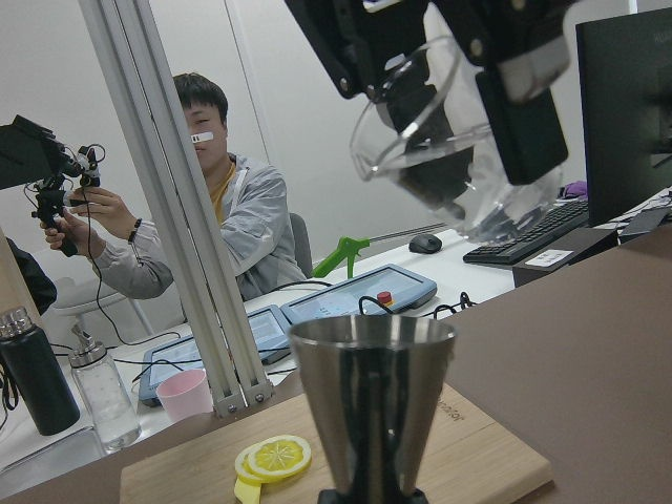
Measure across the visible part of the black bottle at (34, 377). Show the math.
Physical span ≈ 22.7 cm
Edge pixels: (6, 312), (59, 431)
Apparent span = √((59 - 6)² + (431 - 312)²) = 130 px
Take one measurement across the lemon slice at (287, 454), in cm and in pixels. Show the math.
Physical span ≈ 5.6 cm
Edge pixels: (249, 466), (309, 448)
Apparent span = √((309 - 249)² + (466 - 448)²) = 63 px
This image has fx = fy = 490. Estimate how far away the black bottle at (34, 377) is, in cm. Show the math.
Depth = focal length × physical span / apparent span = 490 × 22.7 / 130 = 85.6 cm
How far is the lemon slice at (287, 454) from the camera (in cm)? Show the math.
Depth = focal length × physical span / apparent span = 490 × 5.6 / 63 = 43.6 cm
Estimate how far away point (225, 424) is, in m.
0.548
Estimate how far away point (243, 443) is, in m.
0.488
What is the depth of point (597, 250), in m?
0.923
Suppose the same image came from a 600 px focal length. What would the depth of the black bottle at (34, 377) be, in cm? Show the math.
Depth = focal length × physical span / apparent span = 600 × 22.7 / 130 = 104.8 cm
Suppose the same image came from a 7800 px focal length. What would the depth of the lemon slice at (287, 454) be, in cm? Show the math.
Depth = focal length × physical span / apparent span = 7800 × 5.6 / 63 = 693.3 cm
